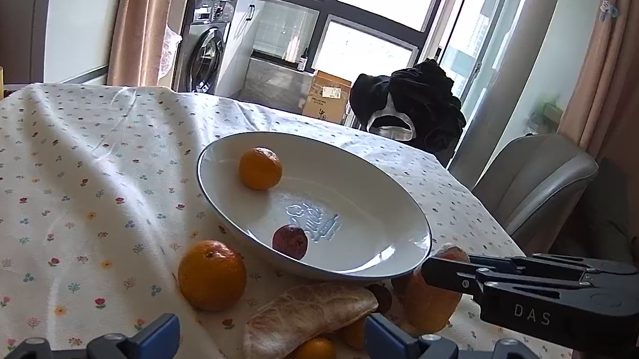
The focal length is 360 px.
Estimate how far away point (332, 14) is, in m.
2.399
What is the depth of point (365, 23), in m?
2.384
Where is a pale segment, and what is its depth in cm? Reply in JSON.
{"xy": [307, 317], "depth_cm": 20.6}
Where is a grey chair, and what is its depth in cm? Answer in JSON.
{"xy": [533, 182], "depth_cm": 97.5}
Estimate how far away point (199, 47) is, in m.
1.631
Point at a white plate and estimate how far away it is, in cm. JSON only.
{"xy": [374, 211], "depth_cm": 34.9}
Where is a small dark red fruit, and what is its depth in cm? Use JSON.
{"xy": [290, 241], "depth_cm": 25.7}
